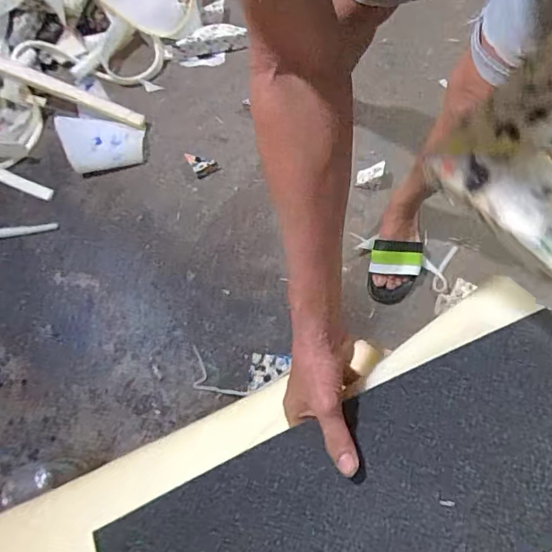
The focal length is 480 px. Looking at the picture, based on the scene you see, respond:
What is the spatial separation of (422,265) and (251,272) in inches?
14.78

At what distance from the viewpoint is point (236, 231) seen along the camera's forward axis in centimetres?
111.7

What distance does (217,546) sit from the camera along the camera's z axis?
16.65 inches

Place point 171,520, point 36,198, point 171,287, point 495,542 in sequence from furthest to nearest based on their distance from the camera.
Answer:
point 36,198
point 171,287
point 171,520
point 495,542

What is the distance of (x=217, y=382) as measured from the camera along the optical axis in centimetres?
100.4

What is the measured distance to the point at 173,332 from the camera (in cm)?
105.5

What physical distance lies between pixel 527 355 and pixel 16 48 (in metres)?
1.392

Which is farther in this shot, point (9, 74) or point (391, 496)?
point (9, 74)

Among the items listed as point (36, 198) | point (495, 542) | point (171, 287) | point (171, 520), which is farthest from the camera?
point (36, 198)

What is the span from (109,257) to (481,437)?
3.001ft

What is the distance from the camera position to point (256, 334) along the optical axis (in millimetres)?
1021

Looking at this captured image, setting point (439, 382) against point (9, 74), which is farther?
point (9, 74)

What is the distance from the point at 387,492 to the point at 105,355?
2.532 ft

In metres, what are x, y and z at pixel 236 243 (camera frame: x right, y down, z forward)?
(-0.090, -0.075, 1.107)

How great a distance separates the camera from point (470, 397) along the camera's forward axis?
458 millimetres

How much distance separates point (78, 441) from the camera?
0.990 meters

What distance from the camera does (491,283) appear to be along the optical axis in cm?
55.1

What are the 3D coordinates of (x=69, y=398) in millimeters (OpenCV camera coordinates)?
(-410, 242, 1019)

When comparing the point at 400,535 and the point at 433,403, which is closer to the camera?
the point at 400,535

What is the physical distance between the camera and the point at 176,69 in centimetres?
127.6

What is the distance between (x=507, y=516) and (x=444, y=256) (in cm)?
72.0

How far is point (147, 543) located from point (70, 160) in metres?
0.987

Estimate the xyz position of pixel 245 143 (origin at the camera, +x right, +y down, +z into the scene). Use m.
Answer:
(-0.076, -0.333, 1.195)
